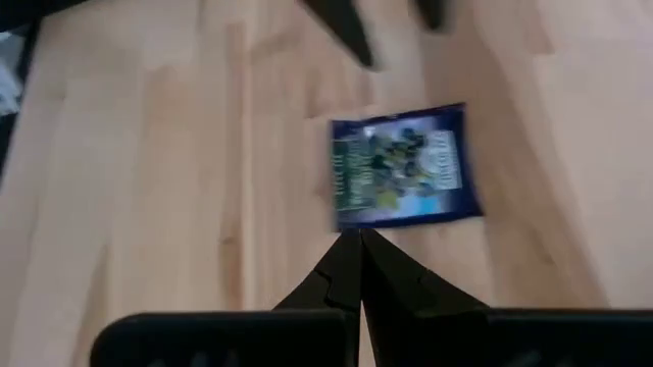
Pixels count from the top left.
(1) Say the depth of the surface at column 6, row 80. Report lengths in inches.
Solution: 11.3 in
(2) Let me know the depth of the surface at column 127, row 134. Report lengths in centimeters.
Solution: 24.4 cm
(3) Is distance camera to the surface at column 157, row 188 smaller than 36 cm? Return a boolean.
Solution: True
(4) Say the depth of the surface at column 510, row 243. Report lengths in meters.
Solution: 0.156 m
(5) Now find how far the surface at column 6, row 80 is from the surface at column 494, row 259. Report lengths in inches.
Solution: 15.9 in
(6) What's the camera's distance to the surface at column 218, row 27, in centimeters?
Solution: 25.1 cm
